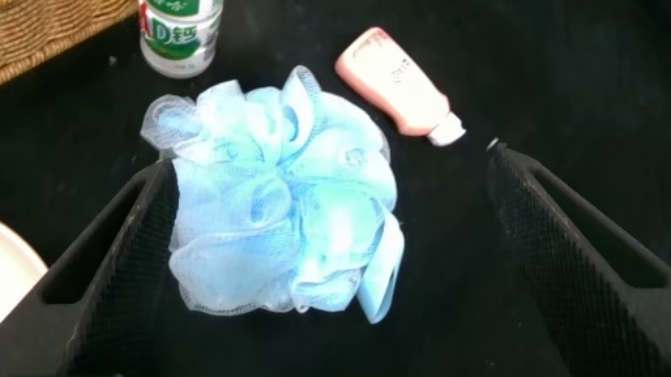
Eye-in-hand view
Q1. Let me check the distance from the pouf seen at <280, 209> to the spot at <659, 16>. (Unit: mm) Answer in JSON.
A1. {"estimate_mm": 626}

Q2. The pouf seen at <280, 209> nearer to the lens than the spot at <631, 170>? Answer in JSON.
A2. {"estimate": true}

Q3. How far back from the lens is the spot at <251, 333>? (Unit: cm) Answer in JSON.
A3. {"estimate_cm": 25.9}

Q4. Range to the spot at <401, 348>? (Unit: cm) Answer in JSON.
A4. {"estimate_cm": 29.6}

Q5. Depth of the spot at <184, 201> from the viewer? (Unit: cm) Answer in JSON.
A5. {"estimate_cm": 20.3}

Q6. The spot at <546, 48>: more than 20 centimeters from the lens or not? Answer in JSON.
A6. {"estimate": true}

